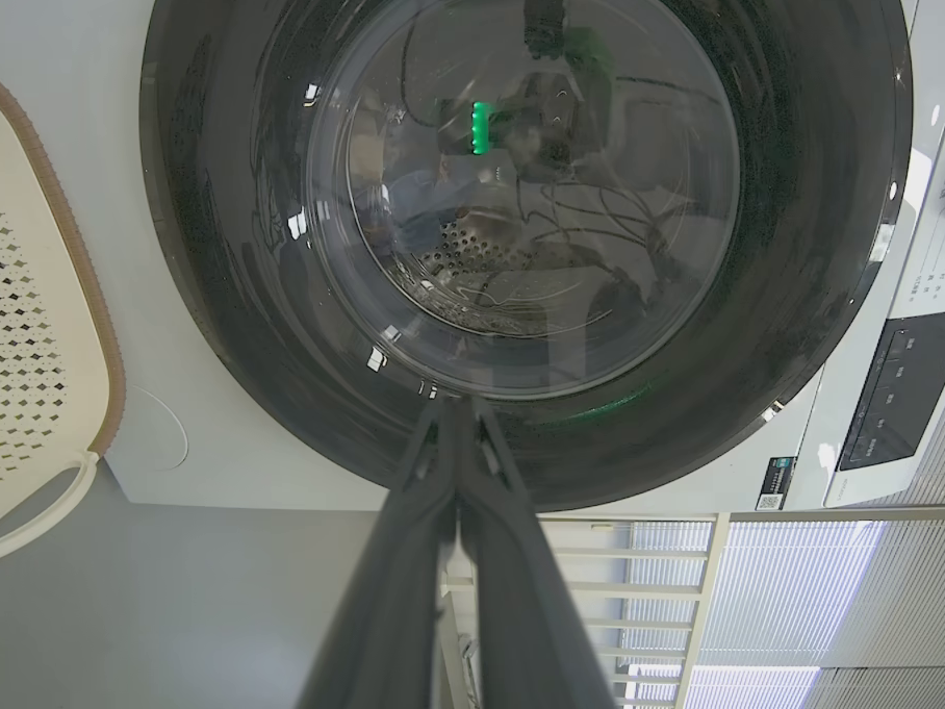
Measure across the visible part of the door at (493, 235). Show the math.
Actual size ≈ 44.5 cm
Endpoints: (159, 235), (874, 235)
Apparent size = 874 − 159 = 715 px
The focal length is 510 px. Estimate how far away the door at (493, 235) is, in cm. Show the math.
Depth = focal length × actual size / apparent size = 510 × 44.5 / 715 = 31.7 cm
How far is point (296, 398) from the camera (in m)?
0.38
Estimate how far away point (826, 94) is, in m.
0.27
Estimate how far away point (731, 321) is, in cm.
34.0
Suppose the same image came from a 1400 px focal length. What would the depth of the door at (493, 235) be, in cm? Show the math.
Depth = focal length × actual size / apparent size = 1400 × 44.5 / 715 = 87.1 cm
